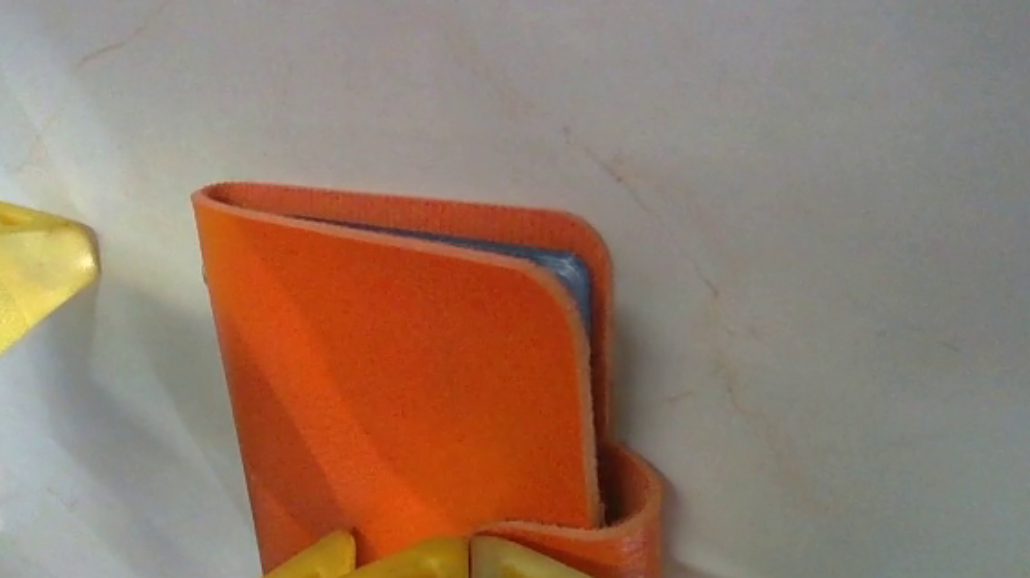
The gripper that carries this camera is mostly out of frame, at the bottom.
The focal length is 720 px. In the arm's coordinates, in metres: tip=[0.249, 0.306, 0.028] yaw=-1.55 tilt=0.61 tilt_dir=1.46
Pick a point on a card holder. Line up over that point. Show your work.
Card holder: at (393, 388)
Where the gripper would land: (537, 504)
Gap right in the picture ≈ -0.015 m
Gap up in the picture ≈ 0.021 m
Picture right, in the arm's axes = (cos(yaw), sin(yaw)) = (cos(-1.55), sin(-1.55)) = (0.021, -1.000)
Picture up, in the arm's axes = (-sin(yaw), cos(yaw)) = (1.000, 0.021)
Move = gap right × picture right + gap up × picture up = -0.015 × (0.021, -1.000) + 0.021 × (1.000, 0.021) = (0.021, 0.015) m
Goal = tip + move = (0.249, 0.306) + (0.021, 0.015) = (0.270, 0.321) m
Length of the move = √(0.021² + 0.015²) = 0.026 m
Lined up already (within 0.02 m)? 0.026 ≥ 0.02, so no
